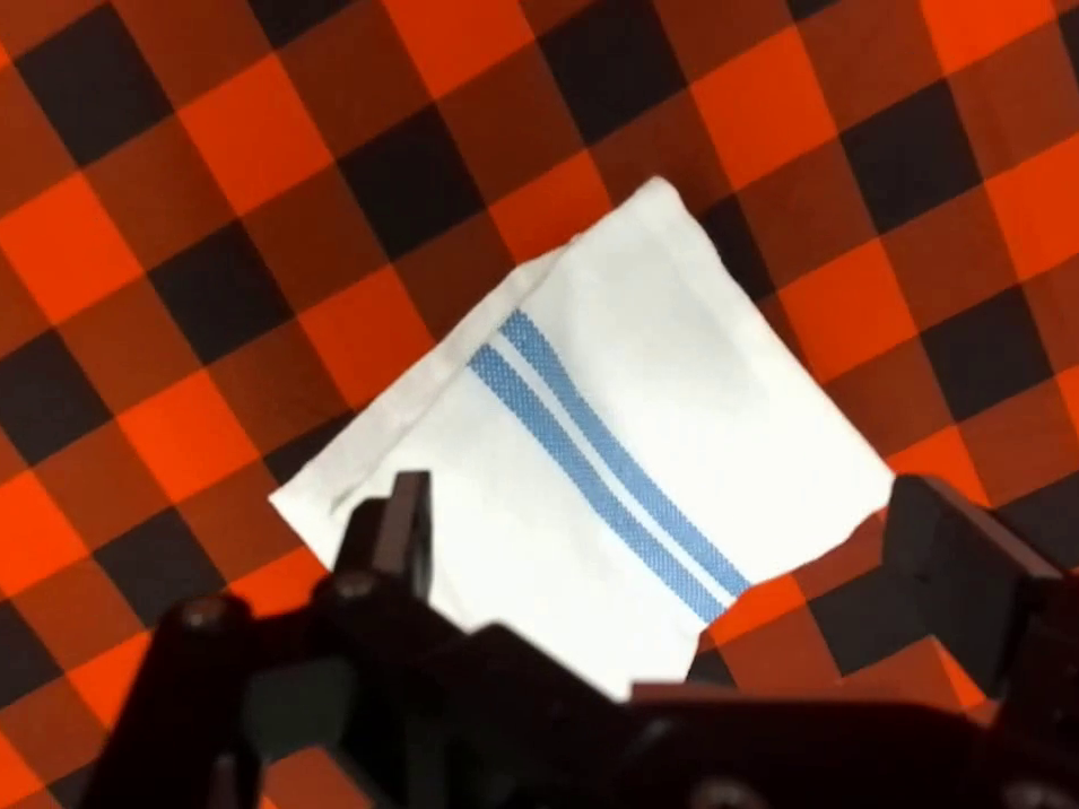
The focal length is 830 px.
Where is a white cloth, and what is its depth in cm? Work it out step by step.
Position in the image: (651, 464)
Edge pixels: (456, 327), (708, 622)
Size in the image = √((708 − 456)² + (622 − 327)²) = 388 px
Real size ≈ 15.3 cm
Distance = focal length × real size ÷ size in the image = 830 × 15.3 ÷ 388 = 32.7 cm
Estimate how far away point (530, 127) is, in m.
0.287
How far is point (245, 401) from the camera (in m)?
0.312
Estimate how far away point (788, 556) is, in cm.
32.7
